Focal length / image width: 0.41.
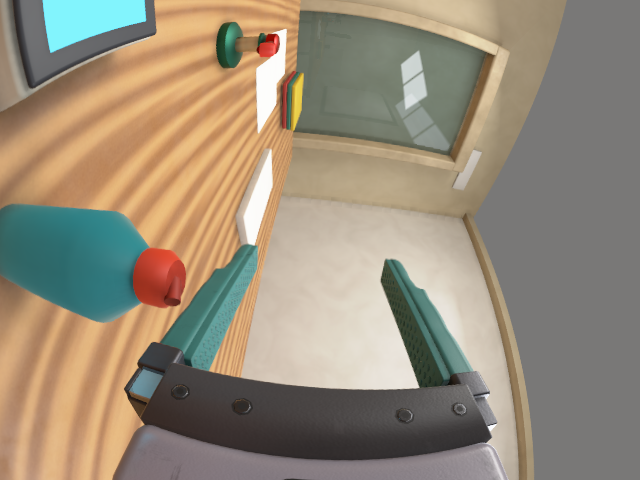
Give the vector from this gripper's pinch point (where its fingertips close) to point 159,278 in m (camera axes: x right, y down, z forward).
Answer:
(-0.069, 0.001, -0.070)

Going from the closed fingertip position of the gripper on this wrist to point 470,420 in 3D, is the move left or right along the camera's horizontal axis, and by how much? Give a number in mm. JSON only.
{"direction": "right", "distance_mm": 36}

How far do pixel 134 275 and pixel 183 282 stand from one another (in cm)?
2.6

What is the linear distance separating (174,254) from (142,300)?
2.7 cm

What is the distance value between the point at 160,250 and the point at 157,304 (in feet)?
0.081

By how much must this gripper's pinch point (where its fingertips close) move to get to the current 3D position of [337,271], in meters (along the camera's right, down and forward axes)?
(0.178, 0.306, 2.503)

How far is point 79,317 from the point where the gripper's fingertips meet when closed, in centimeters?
25.9

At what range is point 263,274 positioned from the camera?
256.6 centimetres

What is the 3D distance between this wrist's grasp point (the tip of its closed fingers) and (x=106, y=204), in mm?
252

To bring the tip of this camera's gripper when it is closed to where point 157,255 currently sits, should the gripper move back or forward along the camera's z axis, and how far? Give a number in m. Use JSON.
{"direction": "back", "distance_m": 0.066}

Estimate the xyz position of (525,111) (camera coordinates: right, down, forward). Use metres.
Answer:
(2.338, -1.462, 2.104)

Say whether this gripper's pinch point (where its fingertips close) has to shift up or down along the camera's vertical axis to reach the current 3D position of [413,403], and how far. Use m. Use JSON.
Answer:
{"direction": "down", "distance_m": 0.024}

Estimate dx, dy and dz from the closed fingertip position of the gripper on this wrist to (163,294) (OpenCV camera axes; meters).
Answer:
(-0.069, 0.009, -0.068)

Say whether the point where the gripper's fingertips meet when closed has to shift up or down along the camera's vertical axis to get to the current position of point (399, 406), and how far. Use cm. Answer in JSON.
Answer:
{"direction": "down", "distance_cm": 2.4}

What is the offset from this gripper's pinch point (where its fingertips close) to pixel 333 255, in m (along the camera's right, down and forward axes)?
(0.143, 0.150, 2.635)

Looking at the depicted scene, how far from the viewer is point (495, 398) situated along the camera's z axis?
180.5 cm

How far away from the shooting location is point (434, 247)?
3.012 meters

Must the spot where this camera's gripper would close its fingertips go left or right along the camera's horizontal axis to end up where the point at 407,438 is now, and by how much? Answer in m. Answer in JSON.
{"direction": "right", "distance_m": 0.018}

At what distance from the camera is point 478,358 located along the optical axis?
2093 millimetres

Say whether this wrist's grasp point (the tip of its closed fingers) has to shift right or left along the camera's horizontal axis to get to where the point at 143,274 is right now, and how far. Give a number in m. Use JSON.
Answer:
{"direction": "left", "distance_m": 0.077}
